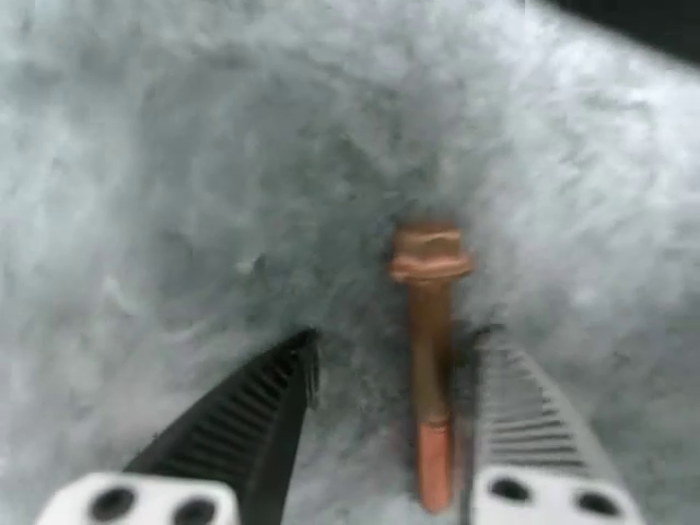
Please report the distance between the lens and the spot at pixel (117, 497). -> about 74 mm
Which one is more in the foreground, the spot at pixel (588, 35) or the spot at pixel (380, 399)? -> the spot at pixel (588, 35)
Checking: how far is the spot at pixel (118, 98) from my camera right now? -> about 116 mm
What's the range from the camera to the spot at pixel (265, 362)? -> about 111 mm
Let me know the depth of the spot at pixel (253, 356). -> about 129 mm
